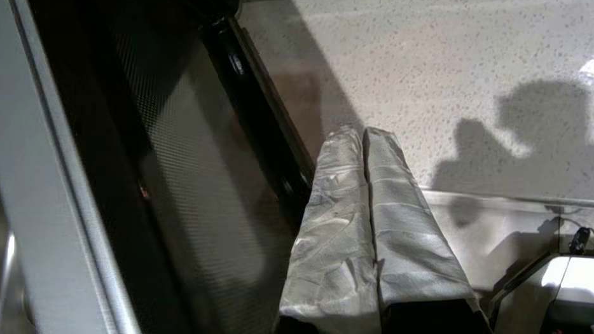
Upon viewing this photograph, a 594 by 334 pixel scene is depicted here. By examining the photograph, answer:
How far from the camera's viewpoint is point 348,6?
40.7 cm

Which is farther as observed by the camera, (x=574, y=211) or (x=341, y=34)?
(x=341, y=34)

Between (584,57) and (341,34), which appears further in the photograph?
(341,34)

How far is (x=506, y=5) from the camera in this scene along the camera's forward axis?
0.36 m

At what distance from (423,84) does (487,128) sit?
0.225ft

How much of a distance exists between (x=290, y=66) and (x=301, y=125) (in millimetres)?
63

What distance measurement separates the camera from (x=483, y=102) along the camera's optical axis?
0.35 metres

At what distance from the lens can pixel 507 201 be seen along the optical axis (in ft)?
1.13

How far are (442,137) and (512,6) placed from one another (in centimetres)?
13.2

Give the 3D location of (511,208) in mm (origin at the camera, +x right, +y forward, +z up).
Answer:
(189, 350, -36)

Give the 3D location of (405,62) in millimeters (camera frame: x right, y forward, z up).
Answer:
(102, 382, 98)

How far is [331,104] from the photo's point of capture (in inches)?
15.85

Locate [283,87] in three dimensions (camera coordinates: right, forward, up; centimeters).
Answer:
(-1.3, 42.2, 8.1)

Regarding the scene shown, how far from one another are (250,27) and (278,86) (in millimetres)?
75

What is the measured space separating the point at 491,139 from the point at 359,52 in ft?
0.48

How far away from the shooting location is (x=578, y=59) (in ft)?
1.09

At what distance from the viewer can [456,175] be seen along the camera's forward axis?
0.35m

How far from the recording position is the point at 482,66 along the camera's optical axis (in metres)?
0.36

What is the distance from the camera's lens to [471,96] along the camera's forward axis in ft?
1.17

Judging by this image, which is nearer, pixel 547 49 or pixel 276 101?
pixel 547 49
